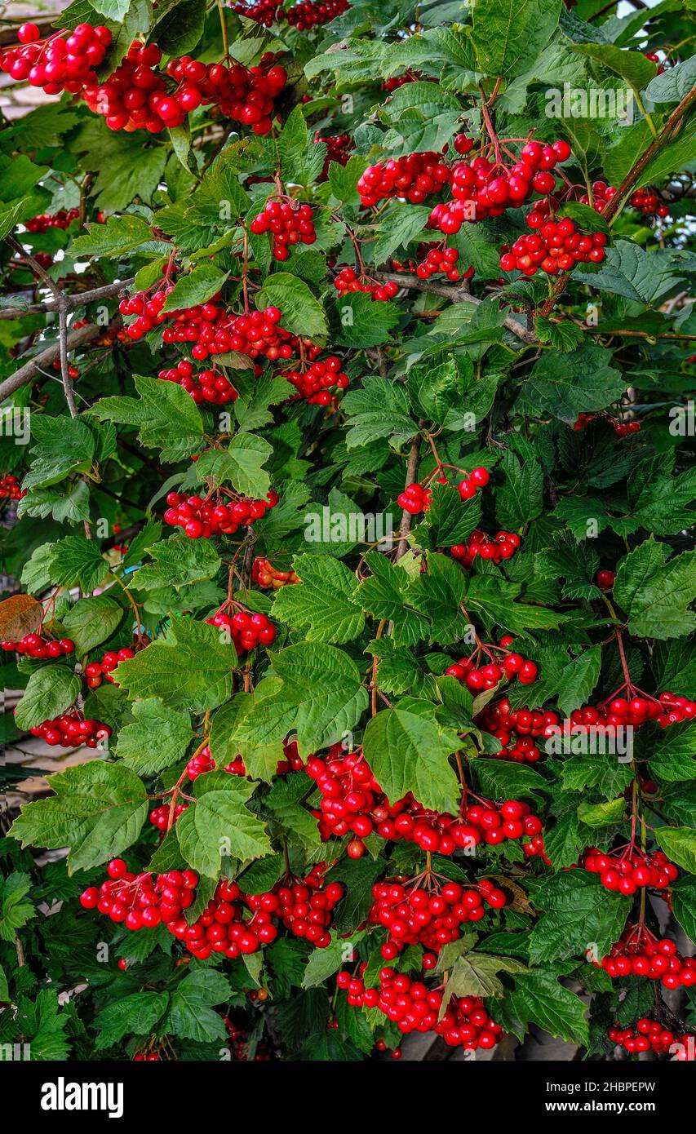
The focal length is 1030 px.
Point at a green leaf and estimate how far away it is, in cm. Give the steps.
Location: (86, 814)
Edges: (12, 837), (146, 793)
Size in the image = √((146 − 12)² + (837 − 793)²) = 141 px
True size ≈ 7.5 cm
Depth = focal length × true size ÷ size in the image = 1030 × 7.5 ÷ 141 = 54.8 cm
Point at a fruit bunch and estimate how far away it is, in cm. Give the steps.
Location: (183, 90)
Edges: (84, 93), (281, 89)
Size in the image = √((281 − 84)² + (93 − 89)²) = 197 px
True size ≈ 10.0 cm
Depth = focal length × true size ÷ size in the image = 1030 × 10.0 ÷ 197 = 52.3 cm
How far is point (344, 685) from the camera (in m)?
0.49
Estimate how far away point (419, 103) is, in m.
0.50
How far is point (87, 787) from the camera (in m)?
0.55
